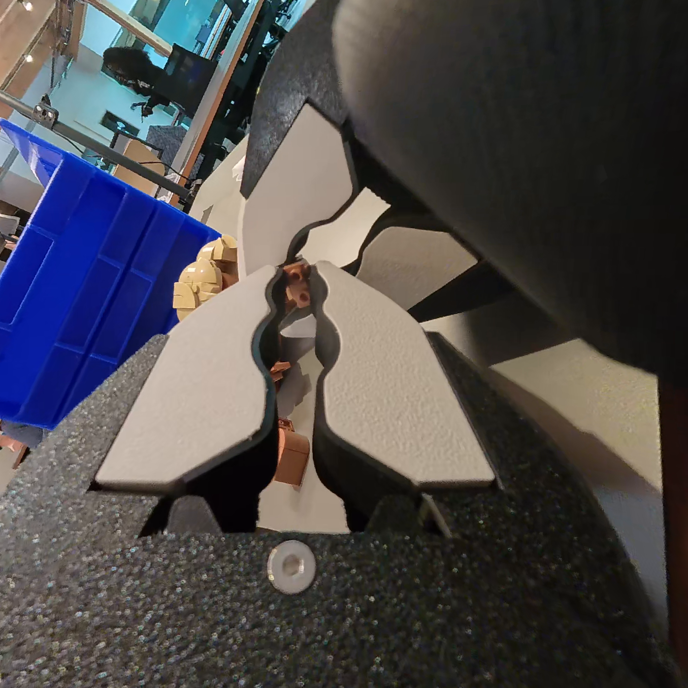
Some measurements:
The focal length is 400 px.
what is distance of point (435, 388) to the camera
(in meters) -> 0.084
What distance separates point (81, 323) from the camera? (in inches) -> 11.6
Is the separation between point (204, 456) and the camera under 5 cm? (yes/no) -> No.
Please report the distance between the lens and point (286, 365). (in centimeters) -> 24.1
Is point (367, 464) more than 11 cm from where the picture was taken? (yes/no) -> No.
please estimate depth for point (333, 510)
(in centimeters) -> 18.8
